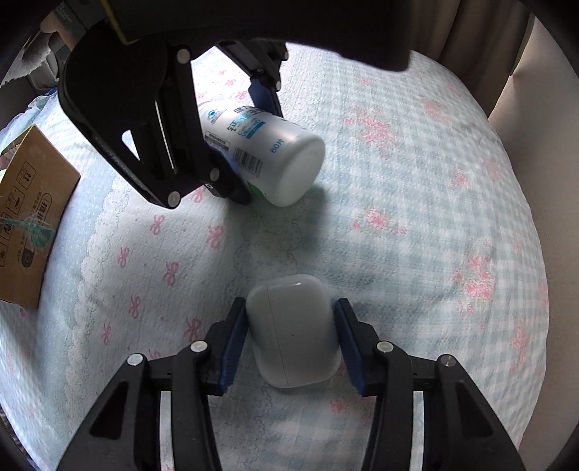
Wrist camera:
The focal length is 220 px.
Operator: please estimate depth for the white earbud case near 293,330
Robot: 3.9 in.
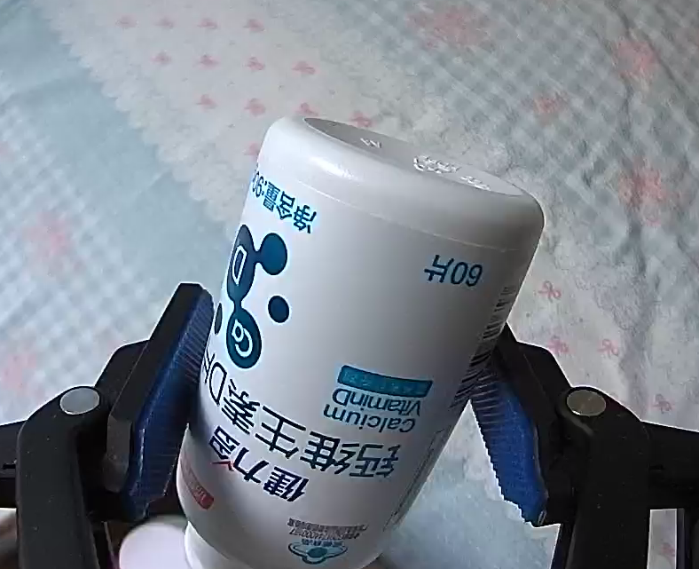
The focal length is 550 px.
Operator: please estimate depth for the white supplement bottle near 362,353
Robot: 2.9 in.
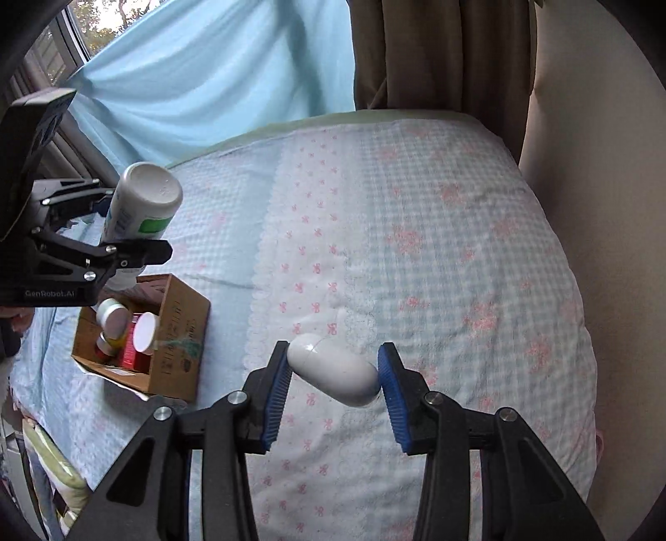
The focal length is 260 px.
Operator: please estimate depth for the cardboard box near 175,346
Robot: 11.4 in.
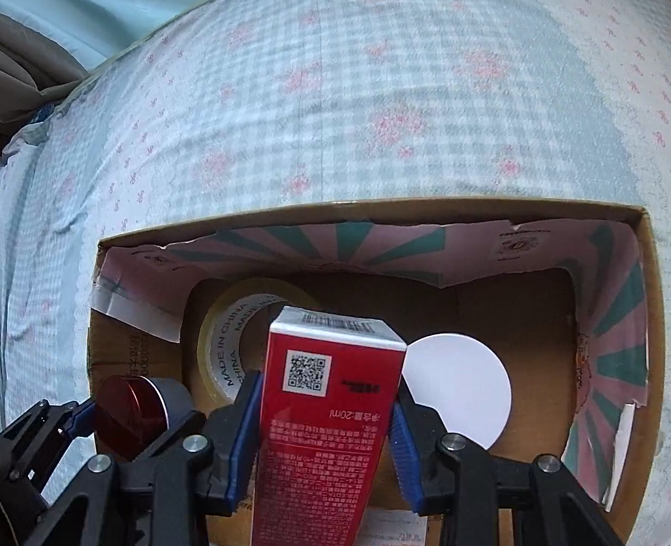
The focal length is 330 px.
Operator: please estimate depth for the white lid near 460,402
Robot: 5.5 in.
